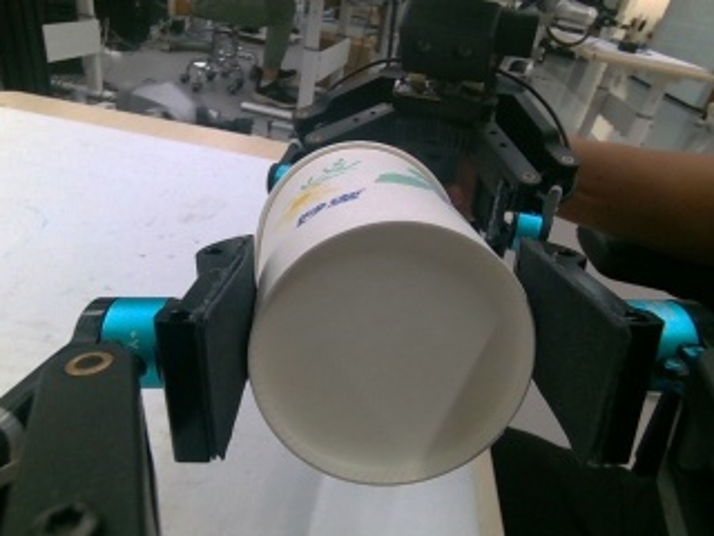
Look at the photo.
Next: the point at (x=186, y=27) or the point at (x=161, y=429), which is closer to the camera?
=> The point at (x=161, y=429)
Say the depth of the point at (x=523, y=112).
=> Around 22.2 centimeters
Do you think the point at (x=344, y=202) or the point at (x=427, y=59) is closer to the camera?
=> The point at (x=344, y=202)
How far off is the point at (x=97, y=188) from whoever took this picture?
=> Around 40.4 centimeters
